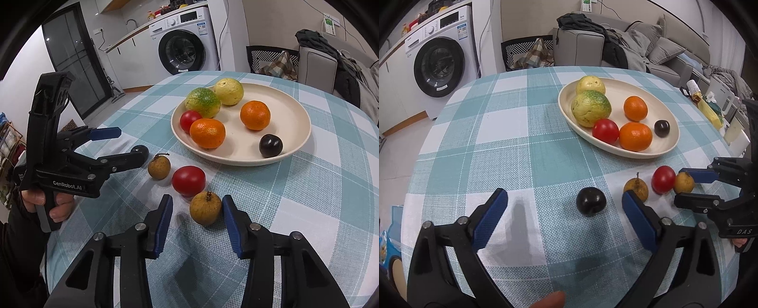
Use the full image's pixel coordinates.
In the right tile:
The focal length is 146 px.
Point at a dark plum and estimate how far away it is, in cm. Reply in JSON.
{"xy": [591, 200], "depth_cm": 11.1}
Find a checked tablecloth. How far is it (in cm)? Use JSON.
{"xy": [525, 142], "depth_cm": 17.7}
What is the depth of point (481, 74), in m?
0.845
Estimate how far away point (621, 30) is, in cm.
111.9
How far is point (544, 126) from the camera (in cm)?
19.8
